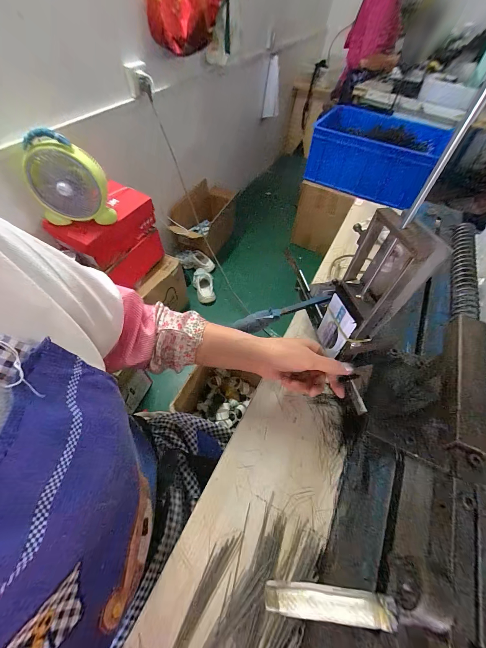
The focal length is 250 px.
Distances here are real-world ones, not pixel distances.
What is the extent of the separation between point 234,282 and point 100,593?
140.2cm

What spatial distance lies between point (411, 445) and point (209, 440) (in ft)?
0.99

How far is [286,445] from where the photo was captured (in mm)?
364

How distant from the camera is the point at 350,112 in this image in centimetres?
106.7

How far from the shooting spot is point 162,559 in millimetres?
304

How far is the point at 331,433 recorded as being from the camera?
1.224 feet

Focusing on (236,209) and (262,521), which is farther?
(236,209)

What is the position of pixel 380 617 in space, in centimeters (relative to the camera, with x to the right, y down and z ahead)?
(9.5, 20.2, 17.2)

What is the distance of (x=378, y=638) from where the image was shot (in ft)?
0.78

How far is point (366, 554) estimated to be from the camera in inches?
10.50

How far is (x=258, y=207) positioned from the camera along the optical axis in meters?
1.46

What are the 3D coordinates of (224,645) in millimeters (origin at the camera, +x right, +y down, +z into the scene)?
(-19, 330, 256)

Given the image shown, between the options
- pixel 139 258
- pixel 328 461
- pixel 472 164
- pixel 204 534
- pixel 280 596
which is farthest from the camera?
pixel 472 164

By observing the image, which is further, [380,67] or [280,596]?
[380,67]

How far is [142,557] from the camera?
0.25 m

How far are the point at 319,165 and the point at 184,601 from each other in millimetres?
1492

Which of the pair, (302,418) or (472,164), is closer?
(302,418)

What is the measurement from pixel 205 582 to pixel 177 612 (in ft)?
0.12

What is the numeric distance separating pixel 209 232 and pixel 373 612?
154.1cm

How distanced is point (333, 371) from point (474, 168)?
2235 mm

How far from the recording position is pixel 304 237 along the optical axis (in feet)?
4.78

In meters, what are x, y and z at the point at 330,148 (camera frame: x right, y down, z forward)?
(0.393, -0.793, 1.127)

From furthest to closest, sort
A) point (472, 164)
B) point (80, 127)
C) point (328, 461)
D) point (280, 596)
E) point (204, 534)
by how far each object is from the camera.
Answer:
1. point (472, 164)
2. point (80, 127)
3. point (328, 461)
4. point (204, 534)
5. point (280, 596)
